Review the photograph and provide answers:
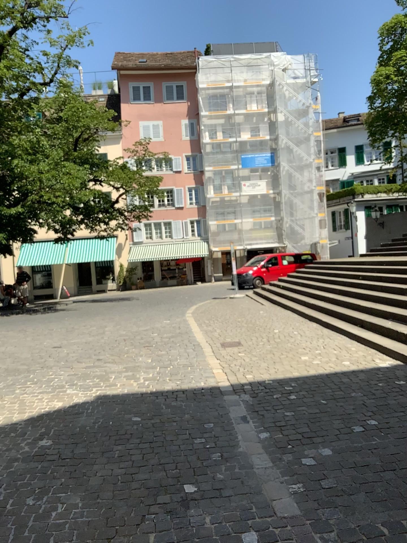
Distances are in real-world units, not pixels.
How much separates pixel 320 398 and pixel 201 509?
2.13m

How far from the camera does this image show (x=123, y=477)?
10.4 feet

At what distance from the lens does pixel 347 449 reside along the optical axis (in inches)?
131

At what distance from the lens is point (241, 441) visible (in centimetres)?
364

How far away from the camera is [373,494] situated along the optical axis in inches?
107

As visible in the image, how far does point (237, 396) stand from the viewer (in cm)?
476

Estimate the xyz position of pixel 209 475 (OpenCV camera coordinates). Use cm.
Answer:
(4, 140, 312)

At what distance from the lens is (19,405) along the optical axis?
4.78 meters

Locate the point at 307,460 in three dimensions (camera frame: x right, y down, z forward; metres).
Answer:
(0.73, 1.34, 3.22)

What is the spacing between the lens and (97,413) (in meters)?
4.45

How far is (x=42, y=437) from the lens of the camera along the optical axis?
12.8 feet

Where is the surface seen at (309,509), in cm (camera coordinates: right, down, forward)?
(60, 137, 262)

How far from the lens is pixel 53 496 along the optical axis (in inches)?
116

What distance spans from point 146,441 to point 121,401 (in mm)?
1135
